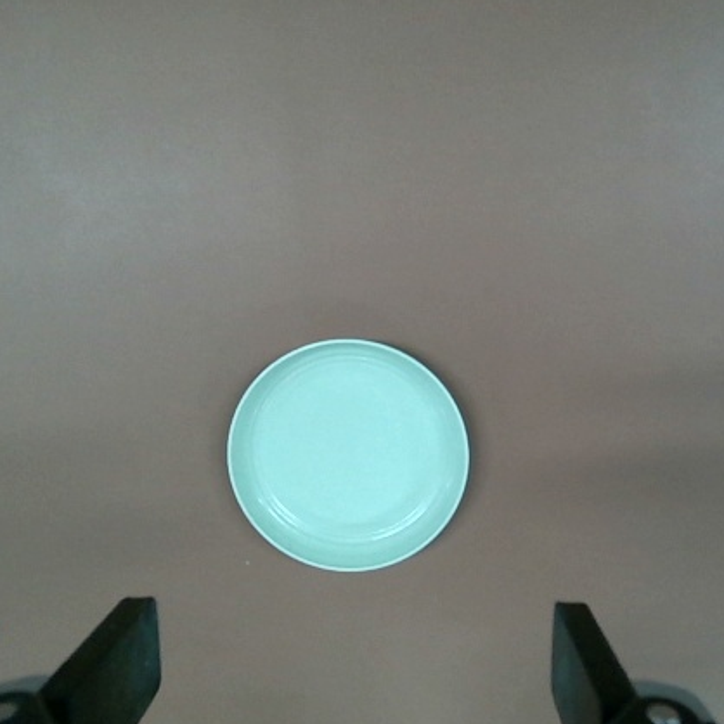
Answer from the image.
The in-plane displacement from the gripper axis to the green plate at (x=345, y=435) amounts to 4cm to the left and 4cm down.
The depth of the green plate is 57cm.
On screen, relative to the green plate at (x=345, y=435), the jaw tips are lower.
